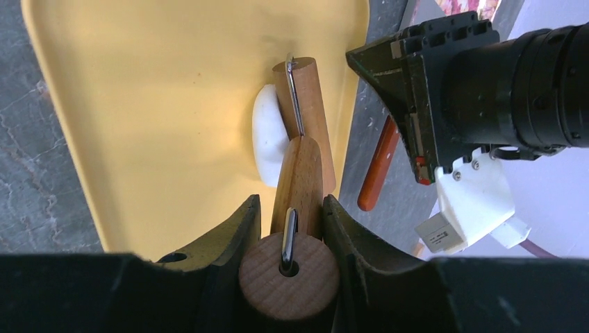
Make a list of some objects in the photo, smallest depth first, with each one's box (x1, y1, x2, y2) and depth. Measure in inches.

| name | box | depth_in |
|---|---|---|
| brown wooden handle | [270, 136, 323, 239] | 5.6 |
| yellow tray | [22, 0, 368, 259] | 6.7 |
| brown wooden handle | [272, 57, 336, 196] | 7.6 |
| brown wooden handle | [358, 117, 400, 212] | 13.6 |

